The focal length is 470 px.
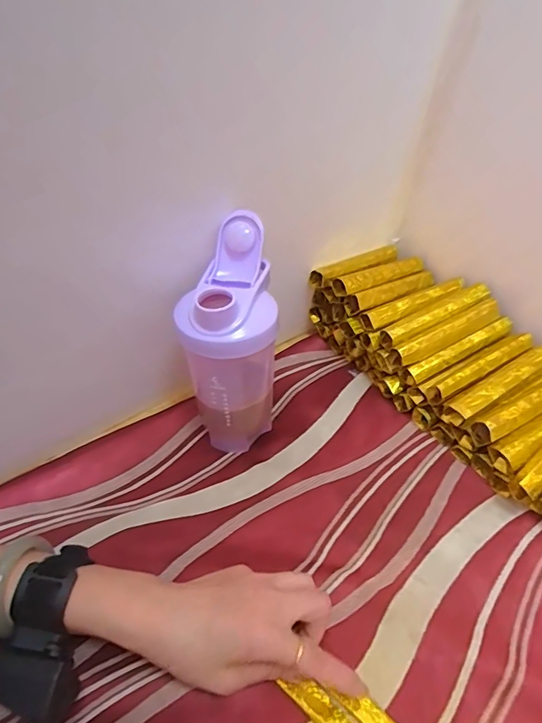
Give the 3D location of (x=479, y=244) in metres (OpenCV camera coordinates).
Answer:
(0.261, -0.146, 0.582)

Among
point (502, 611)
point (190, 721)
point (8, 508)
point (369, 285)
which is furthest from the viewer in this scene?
point (369, 285)

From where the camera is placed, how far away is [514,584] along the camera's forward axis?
366 millimetres

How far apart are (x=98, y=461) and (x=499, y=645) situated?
0.36m

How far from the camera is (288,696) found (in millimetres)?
313

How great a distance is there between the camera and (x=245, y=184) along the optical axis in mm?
399

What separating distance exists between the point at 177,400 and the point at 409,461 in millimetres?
252

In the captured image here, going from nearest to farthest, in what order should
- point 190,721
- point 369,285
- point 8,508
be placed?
1. point 190,721
2. point 8,508
3. point 369,285

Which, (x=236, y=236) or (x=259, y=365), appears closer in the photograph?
(x=236, y=236)

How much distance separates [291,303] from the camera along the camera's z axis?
553 mm

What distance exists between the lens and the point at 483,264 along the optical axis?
1.900 ft

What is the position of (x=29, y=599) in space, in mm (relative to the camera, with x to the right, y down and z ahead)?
(-158, 155, 304)

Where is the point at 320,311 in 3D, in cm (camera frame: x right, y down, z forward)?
(6.0, -6.1, 56.7)

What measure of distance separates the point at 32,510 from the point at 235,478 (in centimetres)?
18.0

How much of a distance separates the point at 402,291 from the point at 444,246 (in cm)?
10.3

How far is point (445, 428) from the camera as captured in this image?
0.46 meters

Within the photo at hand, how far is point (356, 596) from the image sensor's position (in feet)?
1.17

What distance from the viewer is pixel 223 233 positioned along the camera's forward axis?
1.346 feet

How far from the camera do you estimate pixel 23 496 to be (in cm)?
41.6

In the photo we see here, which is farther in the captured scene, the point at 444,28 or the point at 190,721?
the point at 444,28

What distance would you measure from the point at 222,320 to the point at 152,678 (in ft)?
0.84

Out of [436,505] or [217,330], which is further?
[436,505]

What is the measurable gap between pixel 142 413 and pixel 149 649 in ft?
0.84
